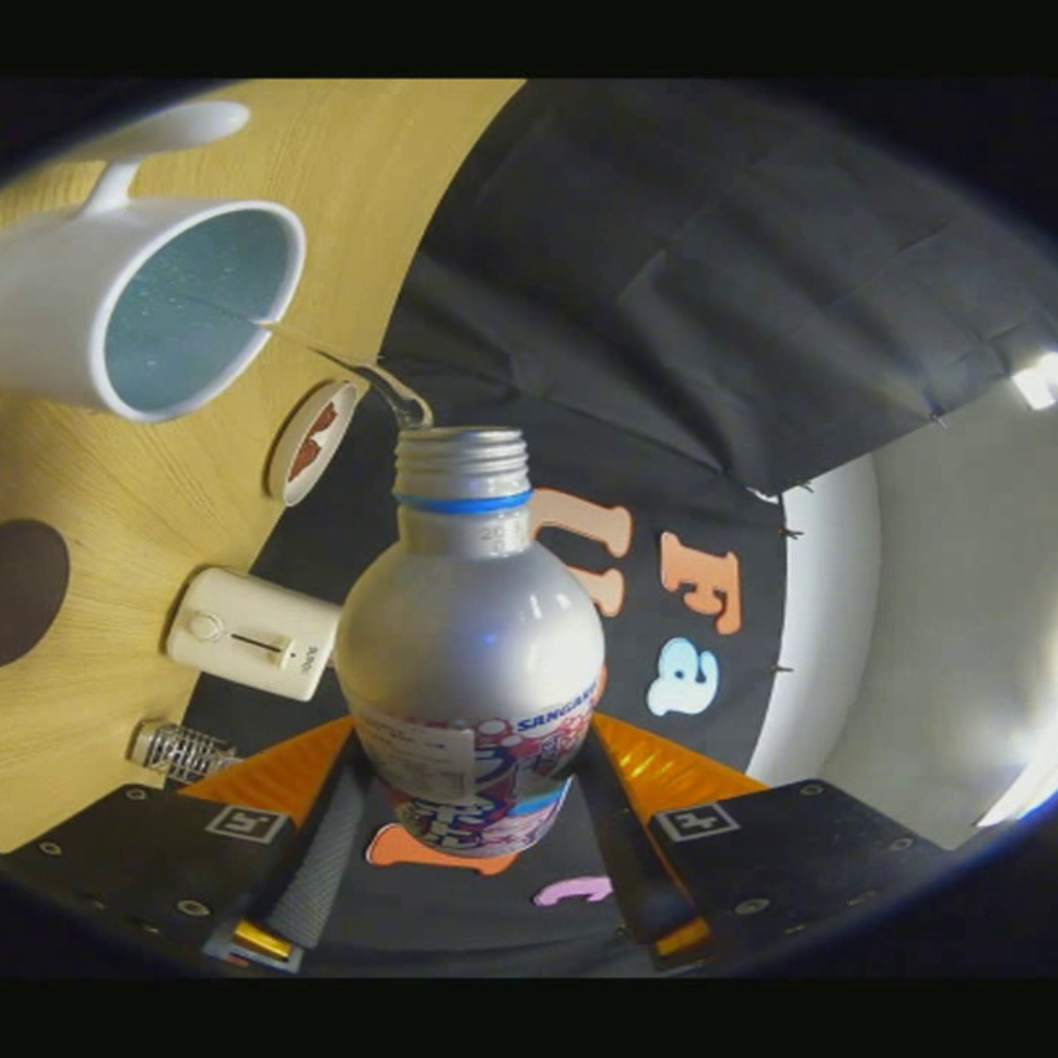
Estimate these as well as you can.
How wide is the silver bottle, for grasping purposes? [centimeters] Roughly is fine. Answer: around 6 centimeters
